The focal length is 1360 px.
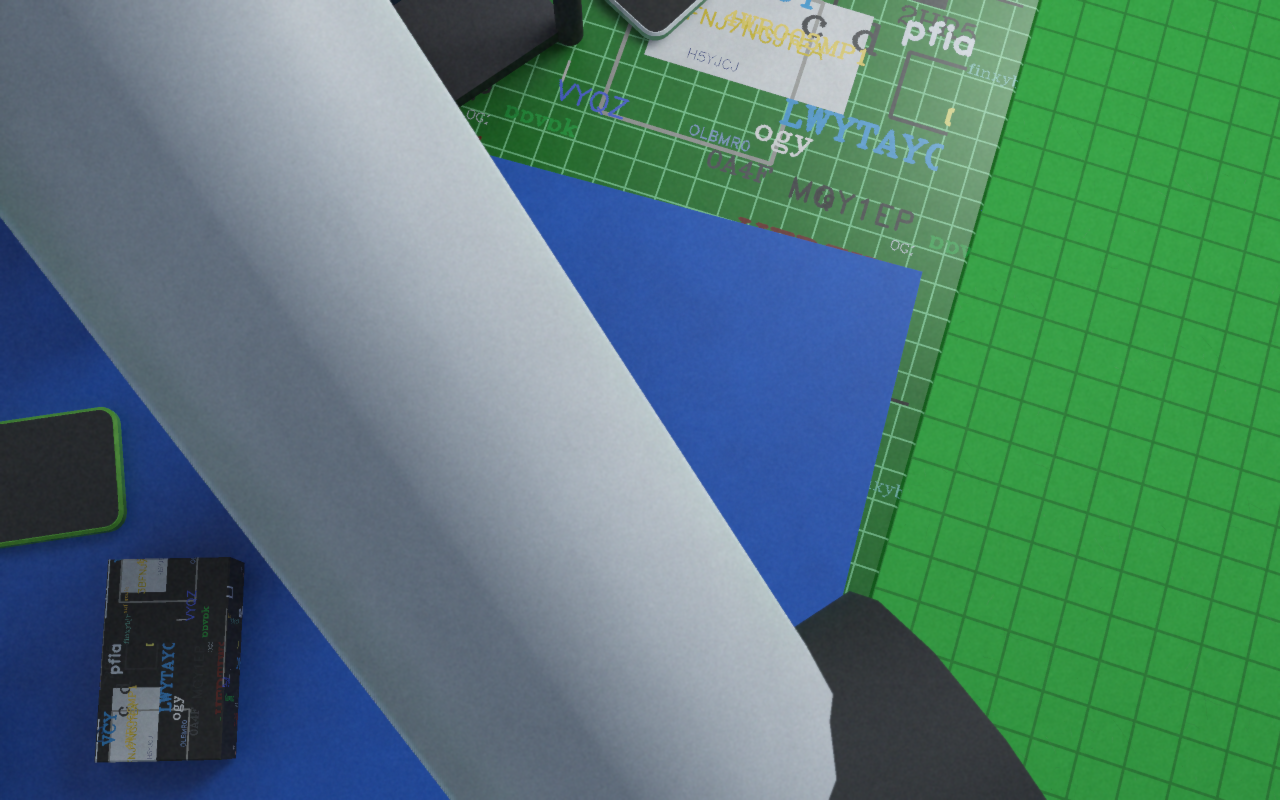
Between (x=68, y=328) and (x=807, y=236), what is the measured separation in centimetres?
41.5

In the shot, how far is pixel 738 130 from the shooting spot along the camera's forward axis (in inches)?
30.83

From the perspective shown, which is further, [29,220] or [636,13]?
[636,13]

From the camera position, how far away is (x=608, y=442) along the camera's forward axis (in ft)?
0.80

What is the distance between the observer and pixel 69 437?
0.73 metres

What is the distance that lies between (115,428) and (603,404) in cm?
55.9

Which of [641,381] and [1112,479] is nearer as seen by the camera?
[641,381]

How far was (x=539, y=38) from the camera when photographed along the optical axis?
0.78 meters

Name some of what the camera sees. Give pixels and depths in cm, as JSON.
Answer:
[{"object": "box", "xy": [170, 660], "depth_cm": 68.3}]

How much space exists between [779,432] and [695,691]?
50.0cm

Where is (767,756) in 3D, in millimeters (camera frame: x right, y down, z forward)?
(24, 67, 255)

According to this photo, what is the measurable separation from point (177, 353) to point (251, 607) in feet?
1.72

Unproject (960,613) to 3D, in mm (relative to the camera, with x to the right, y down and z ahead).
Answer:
(351, 234, 1487)

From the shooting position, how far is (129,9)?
8.02 inches

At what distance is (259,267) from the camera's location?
21.4 centimetres

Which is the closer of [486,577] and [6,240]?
[486,577]

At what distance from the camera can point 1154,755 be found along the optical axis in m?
1.46

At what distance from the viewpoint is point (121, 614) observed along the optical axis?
0.69m
